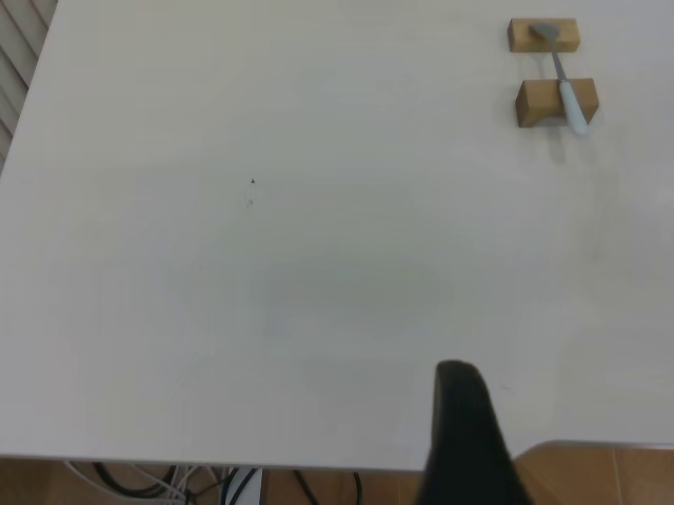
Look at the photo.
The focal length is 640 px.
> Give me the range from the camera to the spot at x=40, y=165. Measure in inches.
Depth: 21.7 inches.
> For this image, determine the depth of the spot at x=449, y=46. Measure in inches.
Looks like 23.8 inches.
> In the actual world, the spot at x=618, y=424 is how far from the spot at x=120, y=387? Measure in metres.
My estimate is 0.349 metres.
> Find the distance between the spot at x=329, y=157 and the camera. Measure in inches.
Somewhere near 21.7 inches.
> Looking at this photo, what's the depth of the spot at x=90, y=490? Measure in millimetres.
1194 millimetres, roughly.
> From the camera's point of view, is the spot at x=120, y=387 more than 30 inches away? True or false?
false
